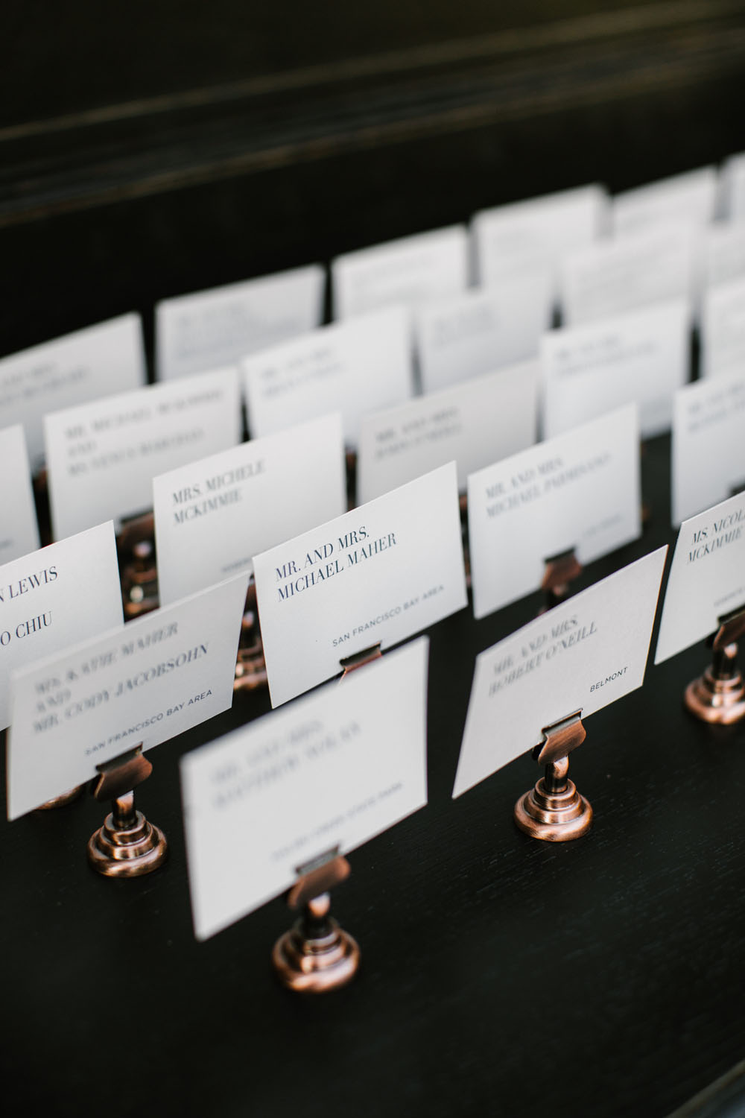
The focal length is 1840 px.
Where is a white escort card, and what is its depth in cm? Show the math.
Pixel: (304, 785)
Endpoints: (190, 883), (425, 682)
Apparent size = √((425 - 190)² + (883 - 682)²) = 309 px
Real size ≈ 8.4 cm
Distance = focal length × real size / apparent size = 1840 × 8.4 / 309 = 50.0 cm
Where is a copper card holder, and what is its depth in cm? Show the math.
Pixel: (316, 932)
Endpoints: (312, 993), (322, 854)
Apparent size = √((322 - 312)² + (993 - 854)²) = 139 px
Real size ≈ 4.1 cm
Distance = focal length × real size / apparent size = 1840 × 4.1 / 139 = 54.3 cm
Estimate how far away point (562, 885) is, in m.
0.573
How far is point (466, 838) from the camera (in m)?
0.592
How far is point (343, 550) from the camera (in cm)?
59.3
